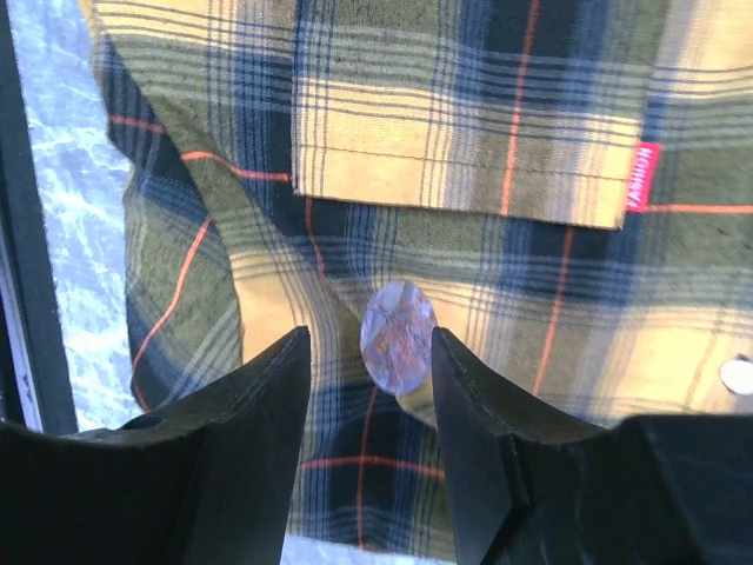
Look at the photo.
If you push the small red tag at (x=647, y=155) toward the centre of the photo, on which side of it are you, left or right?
right
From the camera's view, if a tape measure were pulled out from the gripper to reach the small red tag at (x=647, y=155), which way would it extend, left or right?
right
